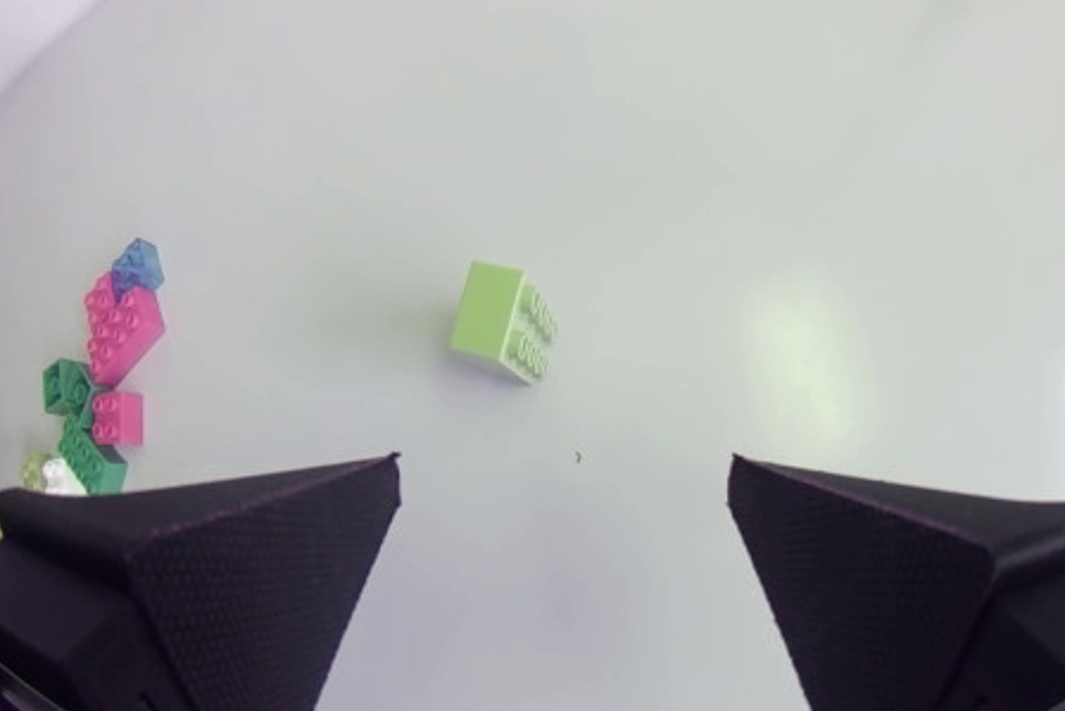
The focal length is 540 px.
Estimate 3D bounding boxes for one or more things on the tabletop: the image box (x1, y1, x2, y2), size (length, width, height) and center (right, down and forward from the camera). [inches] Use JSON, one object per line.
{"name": "light green toy brick", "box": [449, 262, 556, 383], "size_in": [1.2, 1.0, 2.5], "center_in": [-0.3, -0.3, 8.1]}

